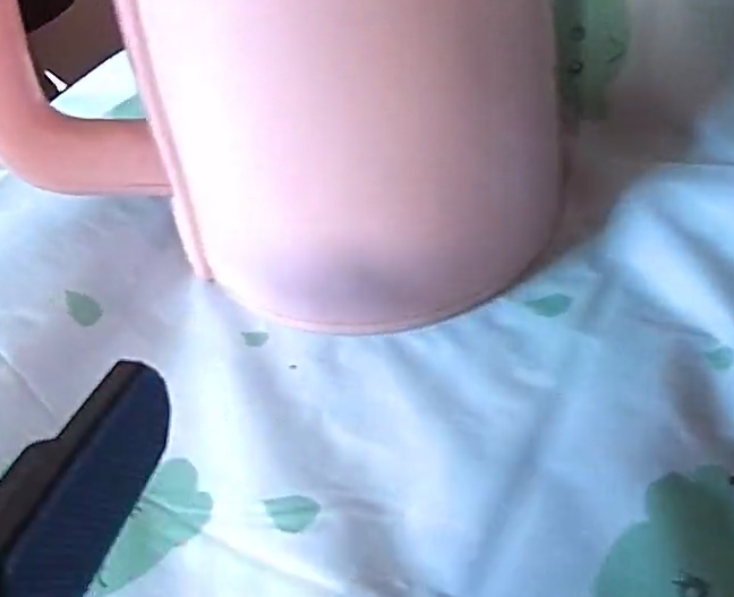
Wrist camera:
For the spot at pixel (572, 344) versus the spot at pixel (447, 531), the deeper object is the spot at pixel (572, 344).
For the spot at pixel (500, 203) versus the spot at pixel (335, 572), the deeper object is the spot at pixel (500, 203).
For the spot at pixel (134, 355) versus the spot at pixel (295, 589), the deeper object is the spot at pixel (134, 355).
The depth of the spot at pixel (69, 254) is 22.9 centimeters.
